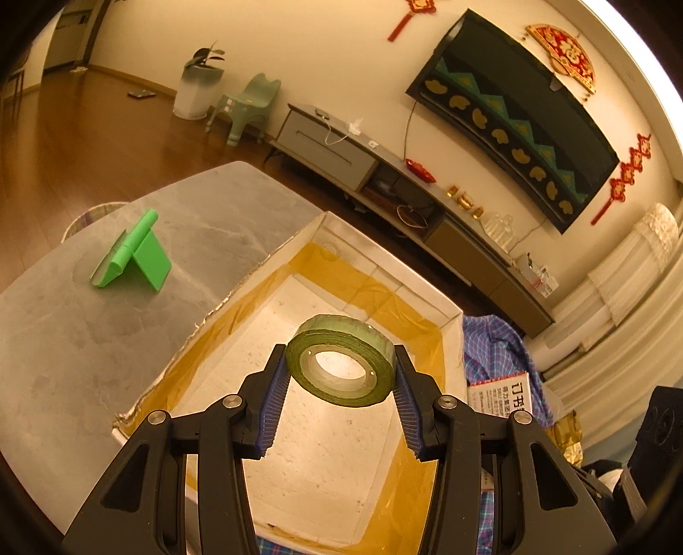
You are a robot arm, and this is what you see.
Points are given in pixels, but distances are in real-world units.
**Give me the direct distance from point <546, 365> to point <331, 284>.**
Estimated: 213.9 cm.

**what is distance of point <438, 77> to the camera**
The camera is 112.6 cm from point <438, 77>.

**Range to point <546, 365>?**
Estimated at 153.1 cm.

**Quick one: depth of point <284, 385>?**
Roughly 10.3 cm.

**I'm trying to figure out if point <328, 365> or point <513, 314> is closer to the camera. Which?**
Point <328, 365> sits closer.

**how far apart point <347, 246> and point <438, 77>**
~153.9 cm

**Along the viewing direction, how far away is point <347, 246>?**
Maybe 32.8 cm.

